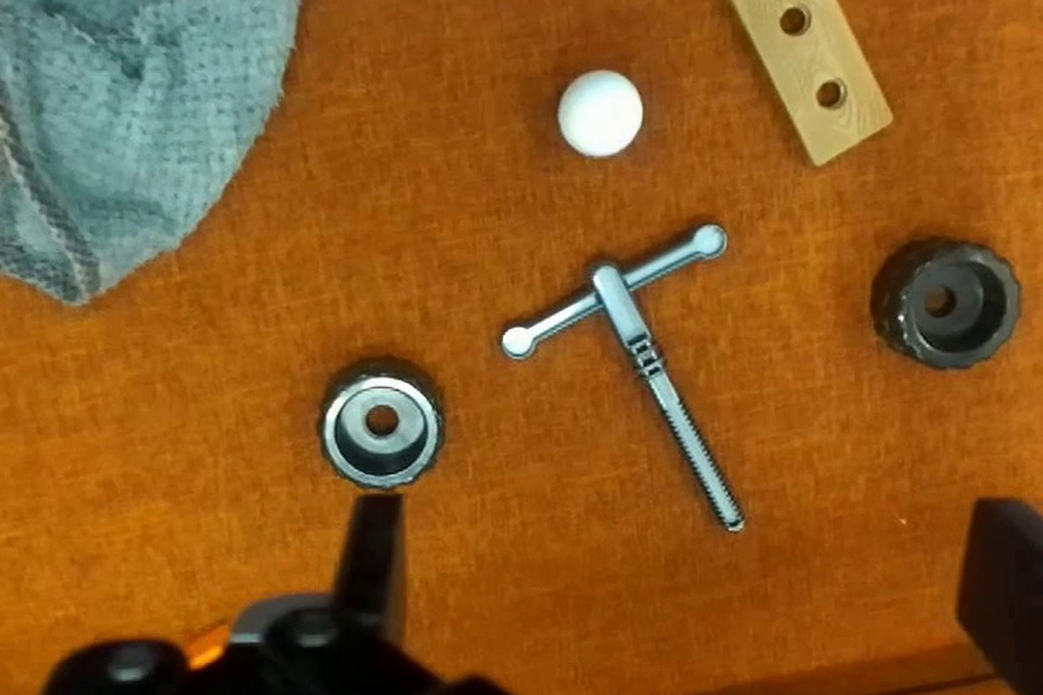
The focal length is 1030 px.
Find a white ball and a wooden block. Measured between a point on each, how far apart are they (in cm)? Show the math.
White ball: pixel (600, 103), depth ≈ 44.0 cm
Wooden block: pixel (787, 7), depth ≈ 45.1 cm
Gap across the image ≈ 9.4 cm
Depth gap = 45.1 - 44.0 = 1.1 cm
Distance = sqrt(gap across the image^2 + depth gap^2) = sqrt(9.4^2 + 1.1^2) = 9.5 cm
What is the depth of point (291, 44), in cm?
43.4
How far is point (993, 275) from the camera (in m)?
0.468
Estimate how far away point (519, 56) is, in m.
0.458
